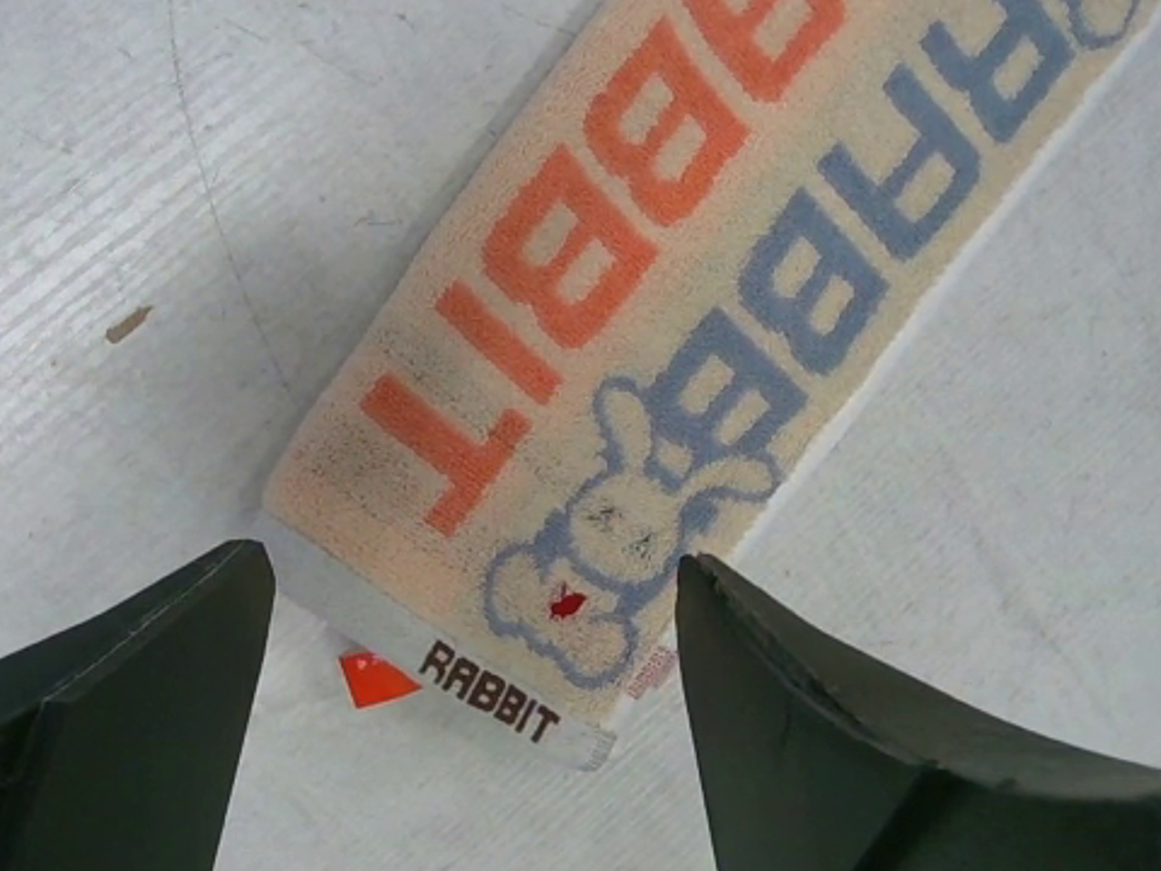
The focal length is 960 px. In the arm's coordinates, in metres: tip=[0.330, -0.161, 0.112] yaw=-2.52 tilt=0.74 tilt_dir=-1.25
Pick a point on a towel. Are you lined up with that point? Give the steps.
Towel: at (830, 64)
Where the gripper would land, going straight down: (385, 459)
Offset right in the picture ~ 0.120 m
Offset up in the picture ~ 0.102 m
Picture right, in the arm's axes = (cos(yaw), sin(yaw)) = (cos(-2.52), sin(-2.52)) = (-0.813, -0.582)
Picture up, in the arm's axes = (-sin(yaw), cos(yaw)) = (0.582, -0.813)
Move = offset right * picture right + offset up * picture up = 0.120 * (-0.813, -0.582) + 0.102 * (0.582, -0.813) = (-0.038, -0.153) m
New position = tip + move = (0.330, -0.161) + (-0.038, -0.153) = (0.292, -0.314) m
Length of the move = sqrt((-0.038)**2 + (-0.153)**2) = 0.158 m
Lined up (within 0.02 m)? 0.158 >= 0.02, so no
